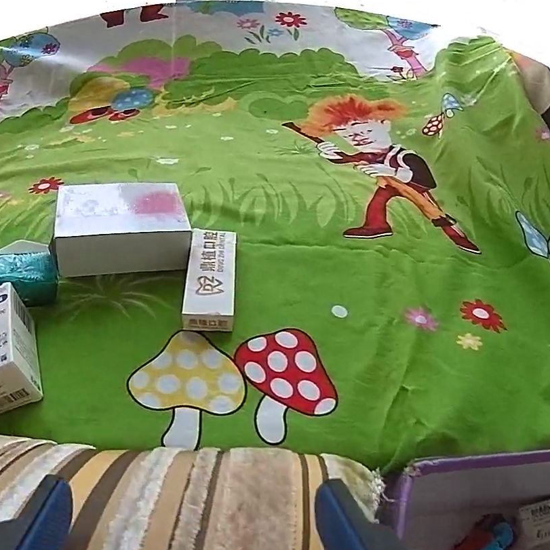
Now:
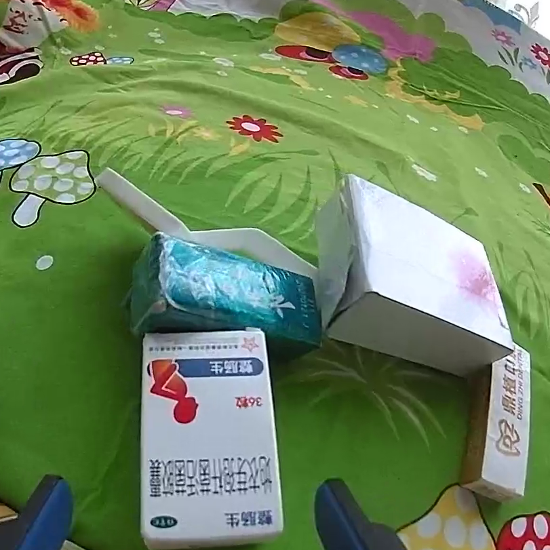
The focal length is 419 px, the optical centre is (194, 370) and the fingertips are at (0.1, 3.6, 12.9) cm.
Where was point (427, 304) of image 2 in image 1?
[106, 229]
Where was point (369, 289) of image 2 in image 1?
[56, 236]
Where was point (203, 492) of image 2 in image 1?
out of view
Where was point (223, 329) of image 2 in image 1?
out of view
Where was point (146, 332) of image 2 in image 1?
out of view
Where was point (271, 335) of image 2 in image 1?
[19, 284]
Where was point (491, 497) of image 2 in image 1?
[212, 329]
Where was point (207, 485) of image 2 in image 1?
out of view
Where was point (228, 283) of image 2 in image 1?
out of view
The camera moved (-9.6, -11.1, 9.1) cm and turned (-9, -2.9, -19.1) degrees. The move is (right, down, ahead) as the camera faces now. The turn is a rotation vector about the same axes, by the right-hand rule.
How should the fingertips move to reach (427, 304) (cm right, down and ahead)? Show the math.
In image 1: (106, 229)
Lens distortion: too large to triangulate
Depth: about 13.7 cm
Right of the camera: about 8.7 cm
Down from the camera: about -2.5 cm
Offset = (right, down, depth) - fingertips = (8.7, -2.5, 13.7) - (0.1, 3.6, 12.9) = (8.6, -6.1, 0.8) cm
Is that point where the fingertips would close? no
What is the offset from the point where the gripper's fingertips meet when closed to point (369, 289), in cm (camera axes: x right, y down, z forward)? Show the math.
In image 1: (56, 236)
Lens distortion: too large to triangulate
Depth: about 13.1 cm
Right of the camera: about 5.9 cm
Down from the camera: about -2.7 cm
Offset = (right, down, depth) - fingertips = (5.9, -2.7, 13.1) - (0.1, 3.6, 12.9) = (5.8, -6.3, 0.2) cm
Is that point where the fingertips would close? no
